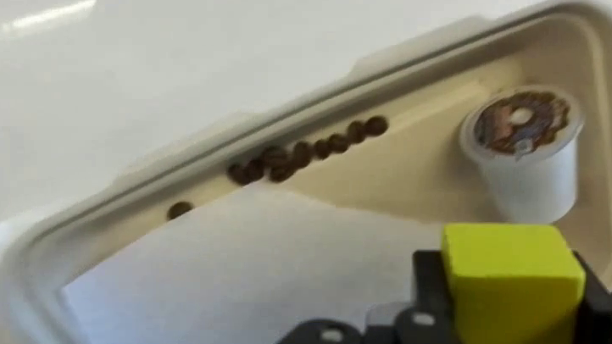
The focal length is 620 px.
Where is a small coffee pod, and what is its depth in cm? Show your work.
Location: (533, 169)
Edge pixels: (461, 148), (577, 158)
Size in the image = sqrt((577 - 461)^2 + (158 - 148)^2) = 116 px
Actual size: about 4.7 cm
Distance = focal length * actual size / size in the image = 620 * 4.7 / 116 = 25.1 cm
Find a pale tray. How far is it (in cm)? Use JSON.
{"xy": [600, 91], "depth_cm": 25.2}
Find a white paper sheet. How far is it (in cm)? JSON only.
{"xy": [242, 261], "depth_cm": 26.7}
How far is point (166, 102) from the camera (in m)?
0.248
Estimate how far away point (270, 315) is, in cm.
27.4
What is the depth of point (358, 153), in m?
0.270
